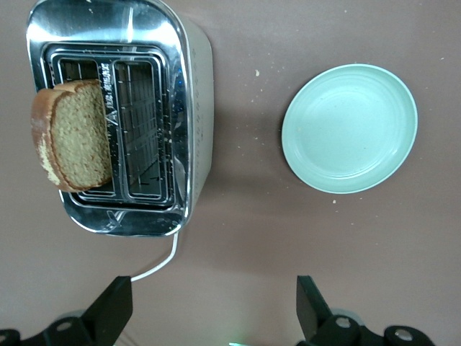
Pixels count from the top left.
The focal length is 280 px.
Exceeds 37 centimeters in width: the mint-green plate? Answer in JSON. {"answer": false}
